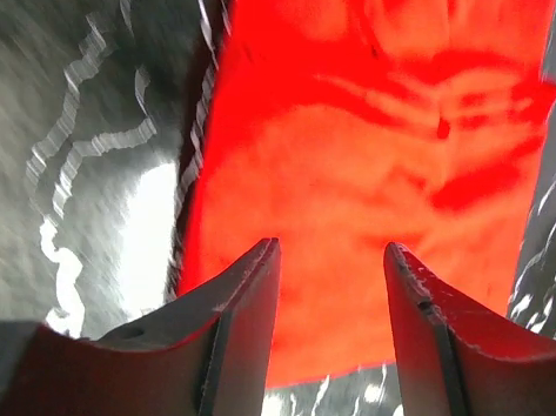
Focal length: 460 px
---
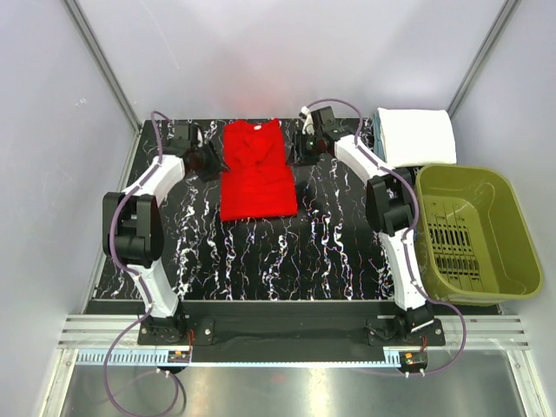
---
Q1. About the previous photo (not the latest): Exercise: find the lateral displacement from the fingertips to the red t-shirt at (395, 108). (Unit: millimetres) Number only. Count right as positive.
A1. 32

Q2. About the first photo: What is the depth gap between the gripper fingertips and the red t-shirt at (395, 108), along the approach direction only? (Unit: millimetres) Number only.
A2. 113

